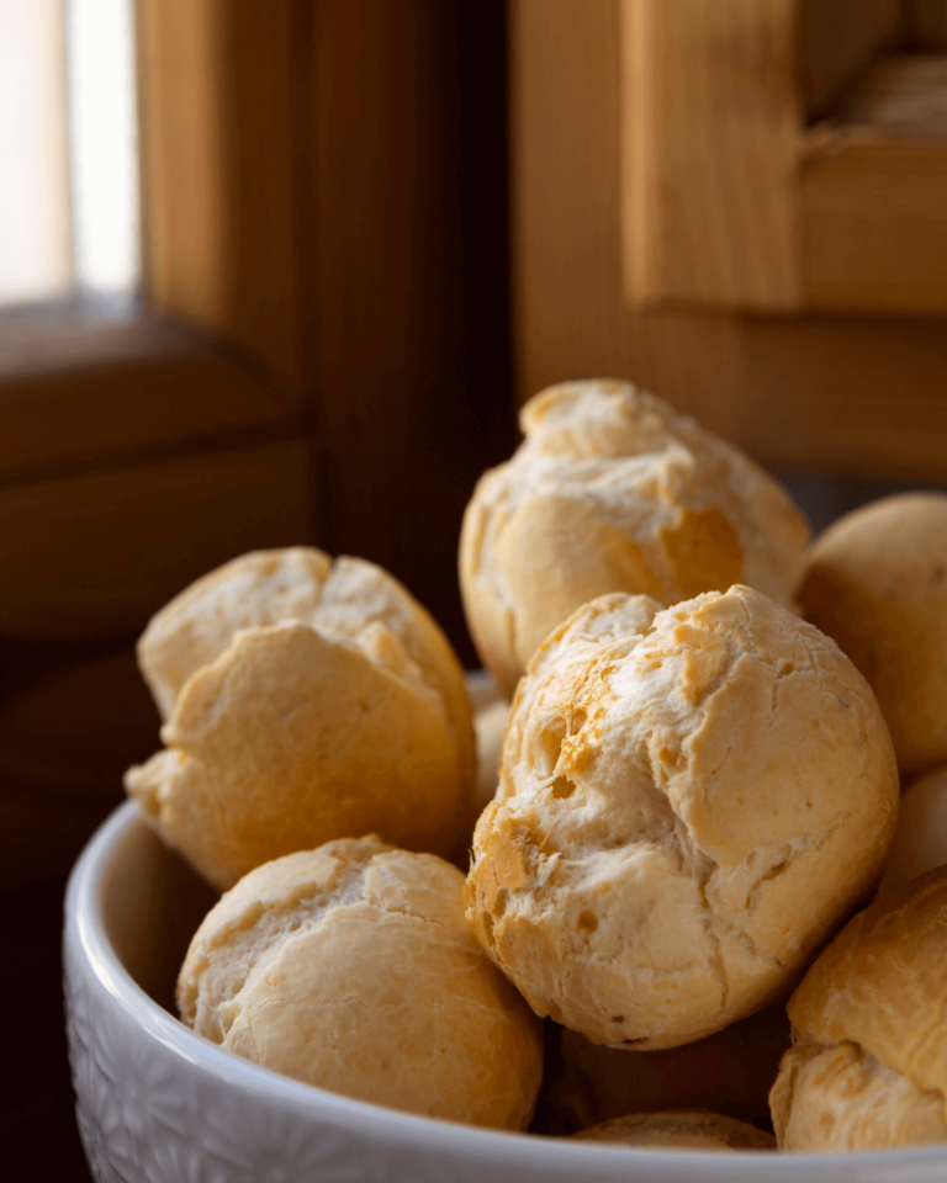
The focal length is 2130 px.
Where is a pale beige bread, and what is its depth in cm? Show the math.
Pixel: (677, 816)
Endpoints: (562, 1023), (792, 616)
Size in the image = sqrt((792 - 562)^2 + (1023 - 616)^2) = 467 px
Physical size ≈ 5.5 cm
Depth = focal length * physical size / size in the image = 2130 * 5.5 / 467 = 25.1 cm
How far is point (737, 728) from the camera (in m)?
0.247
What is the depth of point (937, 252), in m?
0.353
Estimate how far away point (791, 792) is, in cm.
24.6
